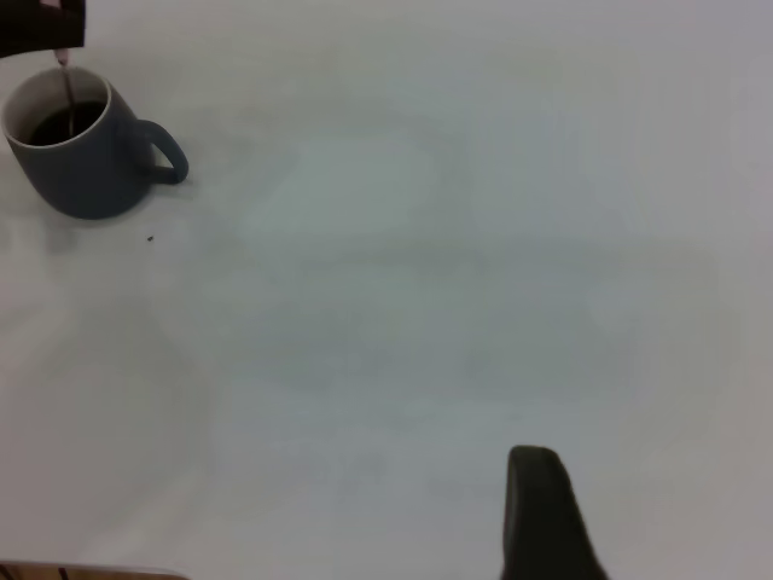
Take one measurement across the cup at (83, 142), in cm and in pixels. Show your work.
Real size ≈ 9.1 cm
Endpoints: (26, 177), (133, 113)
Size in the image = √((133 - 26)² + (177 - 113)²) = 125 px
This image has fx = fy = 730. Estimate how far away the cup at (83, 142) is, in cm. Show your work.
Distance = focal length · real size / size in the image = 730 · 9.1 / 125 = 53.1 cm
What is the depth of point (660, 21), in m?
0.68
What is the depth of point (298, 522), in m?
0.47
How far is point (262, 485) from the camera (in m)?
0.48
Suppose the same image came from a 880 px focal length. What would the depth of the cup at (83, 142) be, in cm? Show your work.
Distance = focal length · real size / size in the image = 880 · 9.1 / 125 = 64.1 cm
